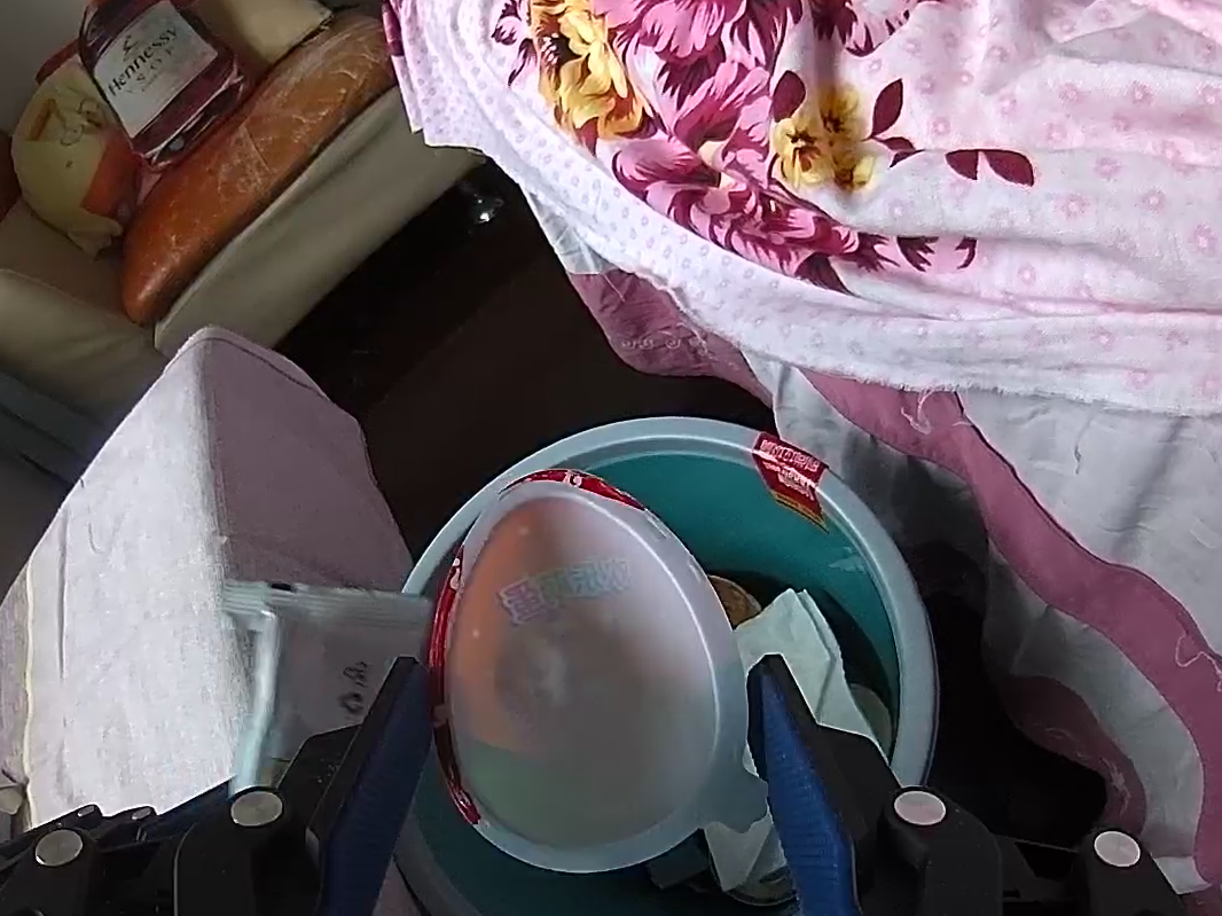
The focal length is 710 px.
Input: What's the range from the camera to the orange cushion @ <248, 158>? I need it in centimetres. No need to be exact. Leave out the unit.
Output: 95
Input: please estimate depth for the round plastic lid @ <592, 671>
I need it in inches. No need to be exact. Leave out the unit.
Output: 5
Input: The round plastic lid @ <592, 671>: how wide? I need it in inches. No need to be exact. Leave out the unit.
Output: 2
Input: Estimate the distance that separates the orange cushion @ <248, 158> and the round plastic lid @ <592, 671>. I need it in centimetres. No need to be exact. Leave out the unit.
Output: 115
